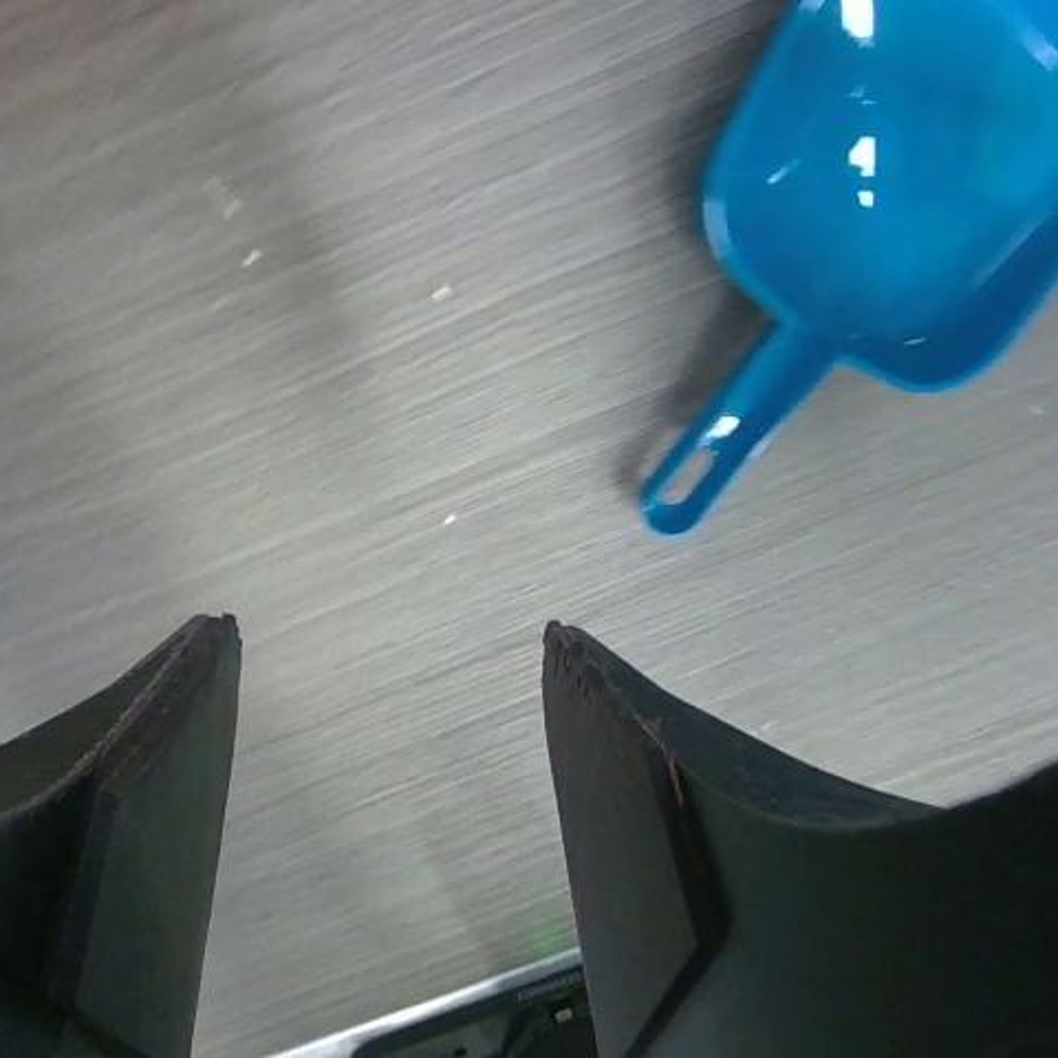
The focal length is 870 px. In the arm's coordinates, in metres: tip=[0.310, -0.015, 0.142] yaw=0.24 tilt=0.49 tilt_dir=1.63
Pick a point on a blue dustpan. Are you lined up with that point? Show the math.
Blue dustpan: pixel (911, 177)
Spot straight below the gripper: (356, 431)
Error right in the picture ≈ 0.163 m
Error up in the picture ≈ 0.076 m
Picture right, in the arm's axes = (cos(yaw), sin(yaw)) = (cos(0.24), sin(0.24)) = (0.971, 0.238)
Picture up, in the arm's axes = (-sin(yaw), cos(yaw)) = (-0.238, 0.971)
Move = error right × picture right + error up × picture up = 0.163 × (0.971, 0.238) + 0.076 × (-0.238, 0.971) = (0.140, 0.113) m
New position = tip + move = (0.310, -0.015) + (0.140, 0.113) = (0.450, 0.098) m
Distance to move = √(0.140² + 0.113²) = 0.180 m
Lined up (within 0.02 m)? 0.180 ≥ 0.02, so no
